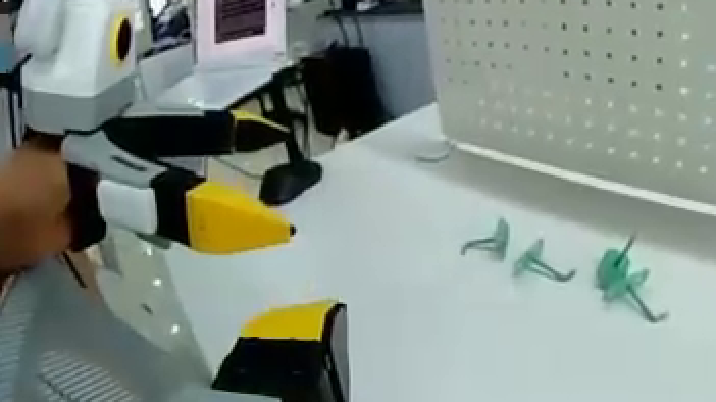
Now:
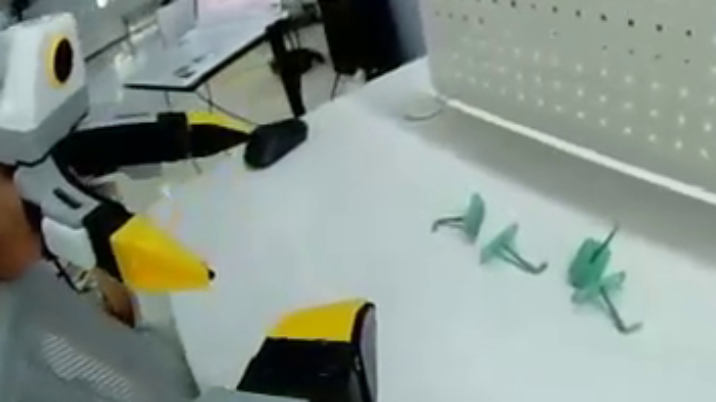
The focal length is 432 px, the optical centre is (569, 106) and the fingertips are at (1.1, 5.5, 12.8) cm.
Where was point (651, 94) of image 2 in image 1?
[654, 121]
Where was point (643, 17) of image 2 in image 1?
[645, 53]
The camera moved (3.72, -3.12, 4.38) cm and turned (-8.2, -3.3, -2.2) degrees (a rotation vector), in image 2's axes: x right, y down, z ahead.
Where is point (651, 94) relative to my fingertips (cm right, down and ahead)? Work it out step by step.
Same point in image 1: (654, 121)
Lens distortion: small
Without the rotation = (654, 121) rotated by (8.2, 3.3, 2.2) degrees = (681, 63)
Disparity in y = 63 - 94 = -31 px
Pixels from centre = 63 - 106 = -43 px
Depth = (focal length * move down - pixels from centre * move ahead) / disparity = (432 * (-3.12) - (-43) * 4.38) / (-31) = (-1347.84 - (-188.34)) / (-31) = -1159.5 / (-31) = 37.4 cm
Right of the camera = (x - centre x) * depth / focal length = (651 - 569) * 37.4 / 432 = 7.1 cm
Down from the camera = (y - centre y) * depth / focal length = (94 - 106) * 37.4 / 432 = -1.0 cm
From the fingertips = (right, down, depth) - fingertips = (7.1, -1.0, 37.4) - (1.1, 5.5, 12.8) = (6.0, -6.5, 24.6) cm
Would the fingertips close on that exact spot? no
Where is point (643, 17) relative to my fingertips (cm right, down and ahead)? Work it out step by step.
Same point in image 1: (645, 53)
Lens distortion: small
Without the rotation = (645, 53) rotated by (8.2, 3.3, 2.2) degrees = (677, -9)
Disparity in x = 677 - 643 = 34 px
Pixels from centre = 677 - 569 = 108 px
Depth = (focal length * move right - pixels from centre * move ahead) / disparity = (432 * 3.72 - 108 * 4.38) / 34 = (1607.04 - 473.04) / 34 = 1134 / 34 = 33.4 cm
Right of the camera: about 5.9 cm
Down from the camera: about -7.1 cm
From the fingertips = (right, down, depth) - fingertips = (5.9, -7.1, 33.4) - (1.1, 5.5, 12.8) = (4.8, -12.6, 20.6) cm
Would the fingertips close on that exact spot? no
